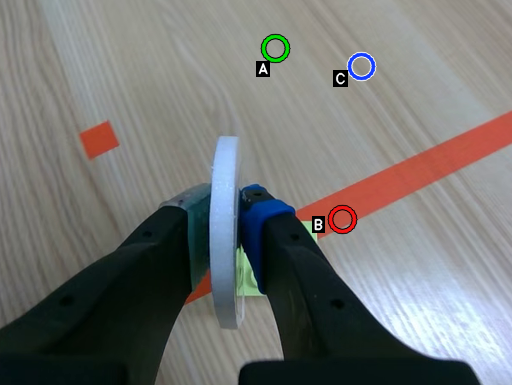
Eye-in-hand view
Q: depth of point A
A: 23.6 cm
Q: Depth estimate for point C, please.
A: 23.3 cm
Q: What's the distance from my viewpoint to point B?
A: 19.2 cm
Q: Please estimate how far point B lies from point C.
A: 11.5 cm
